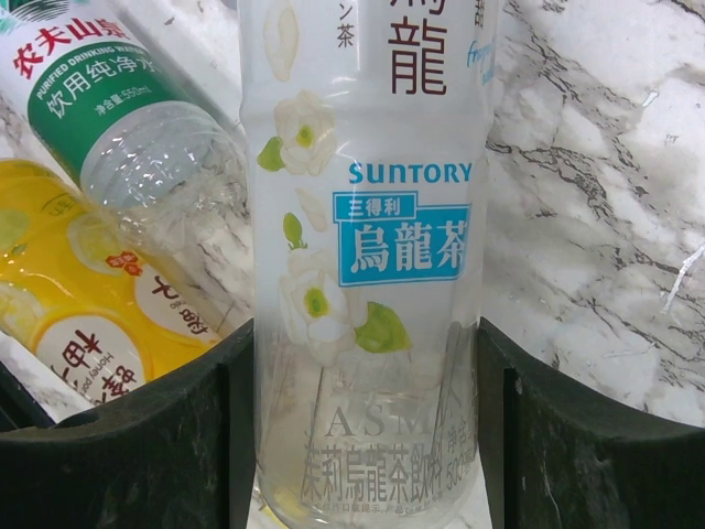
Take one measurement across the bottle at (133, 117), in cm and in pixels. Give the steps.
Real span: about 5.7 cm
Opposite edges: (70, 176), (173, 81)
Span in pixels = sqrt((173 - 70)^2 + (176 - 81)^2) = 140 px
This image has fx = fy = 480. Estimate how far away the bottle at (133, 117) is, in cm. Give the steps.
Depth = focal length * real span / span in pixels = 480 * 5.7 / 140 = 19.5 cm
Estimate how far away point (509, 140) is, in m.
0.197
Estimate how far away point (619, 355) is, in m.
0.193
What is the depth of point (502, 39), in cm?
19.3
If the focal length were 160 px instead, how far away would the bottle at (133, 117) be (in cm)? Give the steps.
Depth = focal length * real span / span in pixels = 160 * 5.7 / 140 = 6.5 cm
